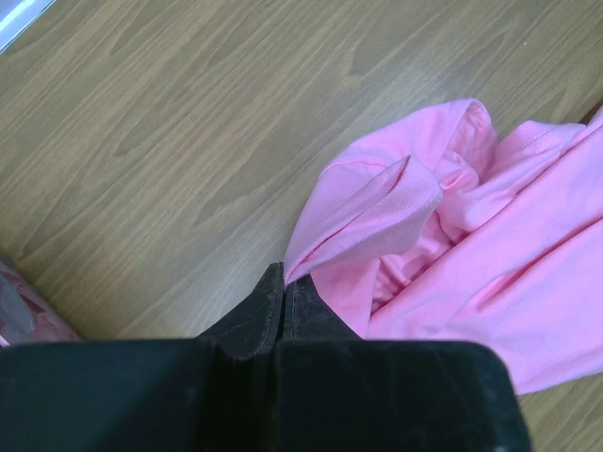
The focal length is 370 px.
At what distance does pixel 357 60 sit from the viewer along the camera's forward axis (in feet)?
1.06

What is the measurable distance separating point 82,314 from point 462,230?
1.071 feet

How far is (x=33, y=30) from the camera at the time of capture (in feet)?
1.07

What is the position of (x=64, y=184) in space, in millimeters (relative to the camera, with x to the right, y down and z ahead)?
(-212, -42, 323)

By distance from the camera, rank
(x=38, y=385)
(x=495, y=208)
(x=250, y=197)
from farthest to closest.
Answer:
(x=250, y=197) → (x=495, y=208) → (x=38, y=385)

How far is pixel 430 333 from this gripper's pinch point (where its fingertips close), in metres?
0.19

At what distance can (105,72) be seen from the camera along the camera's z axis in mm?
325

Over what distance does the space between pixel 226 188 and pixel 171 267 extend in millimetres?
84

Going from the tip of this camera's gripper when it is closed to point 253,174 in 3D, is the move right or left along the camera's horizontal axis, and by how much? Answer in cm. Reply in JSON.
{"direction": "left", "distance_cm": 3.8}

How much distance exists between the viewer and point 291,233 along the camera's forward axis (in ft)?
1.04

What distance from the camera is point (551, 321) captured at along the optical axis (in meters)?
0.29

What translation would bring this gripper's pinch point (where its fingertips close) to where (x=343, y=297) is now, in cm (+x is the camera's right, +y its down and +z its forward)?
(3.6, 3.4, 13.5)

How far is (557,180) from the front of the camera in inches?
11.07

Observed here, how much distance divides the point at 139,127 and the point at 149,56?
0.06 metres

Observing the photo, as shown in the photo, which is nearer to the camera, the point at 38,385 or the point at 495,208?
the point at 38,385

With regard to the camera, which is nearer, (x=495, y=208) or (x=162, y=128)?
(x=495, y=208)

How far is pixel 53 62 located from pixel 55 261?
0.18m

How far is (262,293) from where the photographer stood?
0.11 metres

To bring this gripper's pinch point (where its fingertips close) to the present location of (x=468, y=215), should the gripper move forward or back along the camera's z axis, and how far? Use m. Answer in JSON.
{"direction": "forward", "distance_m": 0.127}

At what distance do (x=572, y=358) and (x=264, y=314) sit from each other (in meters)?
0.32

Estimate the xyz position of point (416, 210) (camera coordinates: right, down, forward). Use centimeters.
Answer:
(4.0, -0.7, 12.9)

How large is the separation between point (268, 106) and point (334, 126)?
6.1 cm

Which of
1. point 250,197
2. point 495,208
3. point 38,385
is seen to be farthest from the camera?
point 250,197

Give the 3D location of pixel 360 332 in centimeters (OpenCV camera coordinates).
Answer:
(4.3, 7.8, 28.3)

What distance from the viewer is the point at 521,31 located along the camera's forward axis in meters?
0.32

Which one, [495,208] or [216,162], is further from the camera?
[216,162]

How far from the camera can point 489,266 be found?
0.28 metres
